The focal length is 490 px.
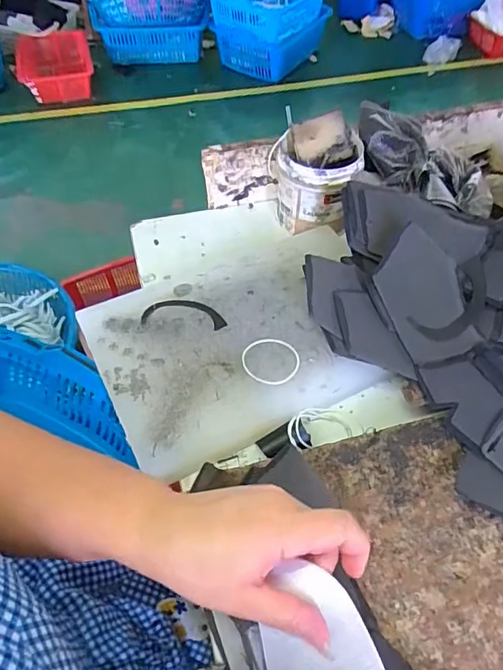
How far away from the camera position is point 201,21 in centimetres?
222.6

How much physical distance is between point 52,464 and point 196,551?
10.4 centimetres

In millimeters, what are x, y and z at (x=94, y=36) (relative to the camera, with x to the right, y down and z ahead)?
(-721, -1381, 2399)

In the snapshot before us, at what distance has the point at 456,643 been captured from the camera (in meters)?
0.315

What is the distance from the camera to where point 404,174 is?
571 millimetres

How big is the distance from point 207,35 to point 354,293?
2.317 meters

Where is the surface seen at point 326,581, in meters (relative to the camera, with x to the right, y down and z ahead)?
(0.044, 0.144, 0.279)

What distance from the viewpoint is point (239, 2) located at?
2028 millimetres

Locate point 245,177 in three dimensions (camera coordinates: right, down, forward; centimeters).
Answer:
(-0.6, -18.9, 60.9)

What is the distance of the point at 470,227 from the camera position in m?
0.465

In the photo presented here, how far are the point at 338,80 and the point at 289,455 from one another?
2481 mm

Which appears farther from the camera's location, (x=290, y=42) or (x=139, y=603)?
(x=290, y=42)

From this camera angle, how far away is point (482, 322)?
43.7 cm

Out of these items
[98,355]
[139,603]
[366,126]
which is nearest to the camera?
[139,603]

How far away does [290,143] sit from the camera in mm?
563

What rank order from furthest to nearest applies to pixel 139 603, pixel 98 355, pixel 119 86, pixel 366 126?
pixel 119 86 → pixel 366 126 → pixel 98 355 → pixel 139 603

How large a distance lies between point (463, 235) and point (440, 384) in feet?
0.481

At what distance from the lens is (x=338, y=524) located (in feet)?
0.854

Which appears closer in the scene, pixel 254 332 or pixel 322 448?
pixel 322 448

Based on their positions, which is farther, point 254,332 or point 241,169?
point 241,169

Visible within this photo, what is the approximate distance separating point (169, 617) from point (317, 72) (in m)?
2.456

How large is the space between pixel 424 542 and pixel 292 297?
0.843 ft

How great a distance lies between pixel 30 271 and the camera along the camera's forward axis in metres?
1.399
